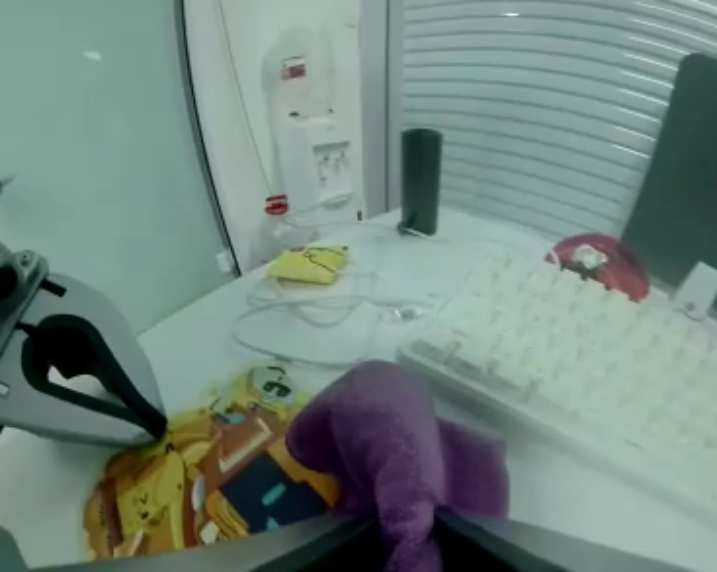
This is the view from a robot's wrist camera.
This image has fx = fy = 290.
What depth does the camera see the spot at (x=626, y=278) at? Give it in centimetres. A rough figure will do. 21cm
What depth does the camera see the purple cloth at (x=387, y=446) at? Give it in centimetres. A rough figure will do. 10cm
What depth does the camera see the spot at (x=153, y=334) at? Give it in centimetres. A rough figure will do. 24cm
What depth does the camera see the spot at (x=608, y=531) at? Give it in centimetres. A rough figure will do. 8cm
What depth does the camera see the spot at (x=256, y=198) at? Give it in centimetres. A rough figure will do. 148cm
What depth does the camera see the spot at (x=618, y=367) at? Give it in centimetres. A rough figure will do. 12cm
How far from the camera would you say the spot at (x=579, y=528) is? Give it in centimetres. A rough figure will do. 8cm
